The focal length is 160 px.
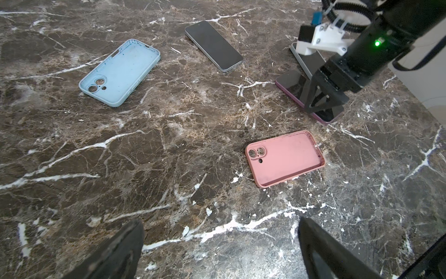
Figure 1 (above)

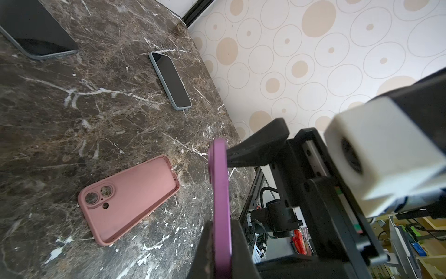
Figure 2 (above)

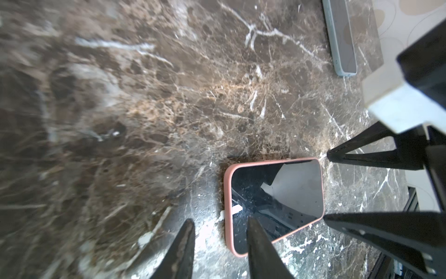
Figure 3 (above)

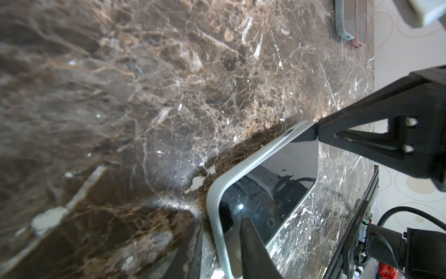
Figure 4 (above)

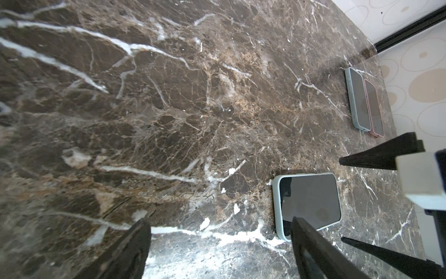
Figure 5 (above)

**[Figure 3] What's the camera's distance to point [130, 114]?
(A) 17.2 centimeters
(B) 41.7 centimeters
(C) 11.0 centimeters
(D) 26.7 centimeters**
(C)

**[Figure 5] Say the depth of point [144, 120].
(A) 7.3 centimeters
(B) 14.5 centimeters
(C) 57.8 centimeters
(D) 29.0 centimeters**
(B)

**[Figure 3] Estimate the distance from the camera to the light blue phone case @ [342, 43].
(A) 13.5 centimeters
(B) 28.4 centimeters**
(B)

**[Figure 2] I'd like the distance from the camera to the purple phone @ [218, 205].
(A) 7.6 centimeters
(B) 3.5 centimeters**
(A)

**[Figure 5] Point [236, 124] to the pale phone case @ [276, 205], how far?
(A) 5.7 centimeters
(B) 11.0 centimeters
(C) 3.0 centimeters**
(B)

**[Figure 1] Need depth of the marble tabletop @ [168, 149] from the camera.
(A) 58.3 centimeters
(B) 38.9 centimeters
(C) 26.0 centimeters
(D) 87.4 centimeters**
(C)

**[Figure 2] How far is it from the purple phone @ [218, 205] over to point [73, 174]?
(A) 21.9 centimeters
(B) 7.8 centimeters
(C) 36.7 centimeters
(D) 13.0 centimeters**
(A)

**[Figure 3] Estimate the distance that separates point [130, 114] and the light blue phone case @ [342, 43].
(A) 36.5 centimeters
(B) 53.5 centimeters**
(A)

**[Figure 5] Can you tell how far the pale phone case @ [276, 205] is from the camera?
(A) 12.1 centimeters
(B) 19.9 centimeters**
(B)

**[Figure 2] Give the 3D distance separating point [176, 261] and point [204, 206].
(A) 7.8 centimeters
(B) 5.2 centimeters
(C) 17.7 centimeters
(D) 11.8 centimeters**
(D)

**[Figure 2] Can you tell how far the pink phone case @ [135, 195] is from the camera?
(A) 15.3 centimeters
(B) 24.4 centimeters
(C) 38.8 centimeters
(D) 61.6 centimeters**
(B)

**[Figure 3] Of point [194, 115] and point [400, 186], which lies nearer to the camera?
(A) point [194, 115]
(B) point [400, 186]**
(A)

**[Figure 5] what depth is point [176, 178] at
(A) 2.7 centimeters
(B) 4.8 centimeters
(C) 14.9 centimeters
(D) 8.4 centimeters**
(C)

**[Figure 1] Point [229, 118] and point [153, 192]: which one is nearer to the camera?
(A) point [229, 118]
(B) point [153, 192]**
(B)

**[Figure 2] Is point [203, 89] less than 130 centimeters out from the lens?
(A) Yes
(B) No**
(A)

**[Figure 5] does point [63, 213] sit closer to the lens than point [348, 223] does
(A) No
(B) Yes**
(B)

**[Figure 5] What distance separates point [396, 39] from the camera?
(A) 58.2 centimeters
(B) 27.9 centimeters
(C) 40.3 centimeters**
(A)

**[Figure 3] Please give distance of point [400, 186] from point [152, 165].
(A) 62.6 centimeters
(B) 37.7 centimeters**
(A)

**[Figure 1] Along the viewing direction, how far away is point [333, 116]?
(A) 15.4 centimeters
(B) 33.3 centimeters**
(B)

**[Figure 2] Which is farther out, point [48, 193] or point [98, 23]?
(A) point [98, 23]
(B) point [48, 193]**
(A)

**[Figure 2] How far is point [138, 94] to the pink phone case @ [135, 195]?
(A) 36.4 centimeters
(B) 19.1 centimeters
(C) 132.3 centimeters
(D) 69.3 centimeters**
(B)

